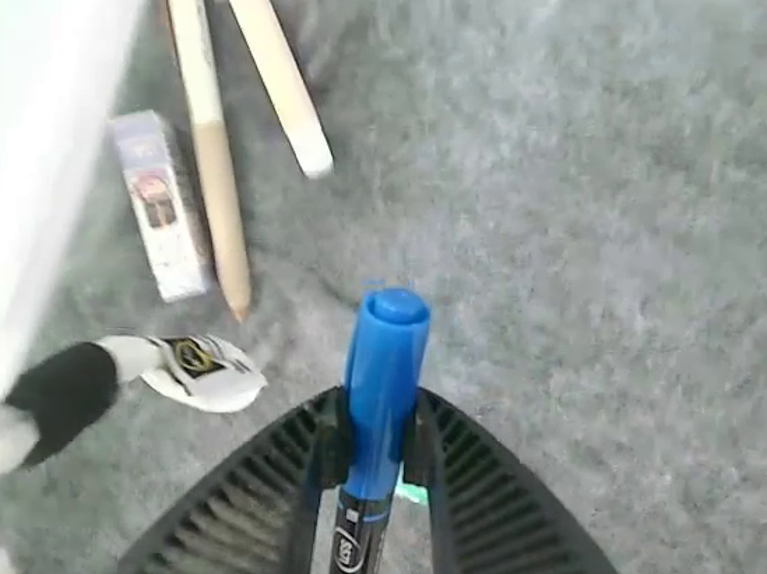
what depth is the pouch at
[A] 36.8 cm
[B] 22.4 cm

[B] 22.4 cm

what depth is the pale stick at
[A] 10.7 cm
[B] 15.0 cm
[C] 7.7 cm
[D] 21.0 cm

[D] 21.0 cm

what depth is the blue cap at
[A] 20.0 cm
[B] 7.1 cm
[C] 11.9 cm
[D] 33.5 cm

[C] 11.9 cm

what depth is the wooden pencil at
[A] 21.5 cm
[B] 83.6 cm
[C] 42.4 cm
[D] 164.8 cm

[A] 21.5 cm

